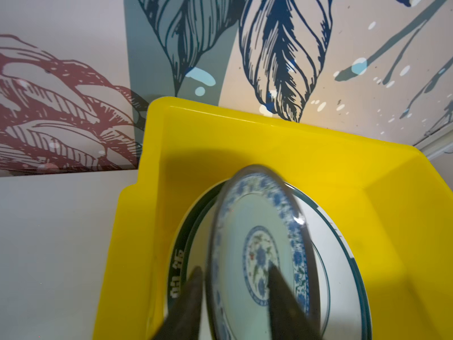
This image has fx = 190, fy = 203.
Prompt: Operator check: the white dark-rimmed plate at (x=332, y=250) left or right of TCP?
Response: right

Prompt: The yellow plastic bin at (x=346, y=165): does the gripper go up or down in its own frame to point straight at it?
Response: down

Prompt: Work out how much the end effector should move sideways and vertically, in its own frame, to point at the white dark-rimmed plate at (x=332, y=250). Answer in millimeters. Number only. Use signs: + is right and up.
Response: [109, -87]

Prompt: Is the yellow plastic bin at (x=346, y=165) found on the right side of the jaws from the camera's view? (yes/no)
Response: Yes.

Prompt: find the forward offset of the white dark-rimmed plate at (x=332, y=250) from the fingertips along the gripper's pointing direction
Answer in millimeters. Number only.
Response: 88

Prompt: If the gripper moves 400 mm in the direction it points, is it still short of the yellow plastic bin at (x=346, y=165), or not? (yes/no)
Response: No.

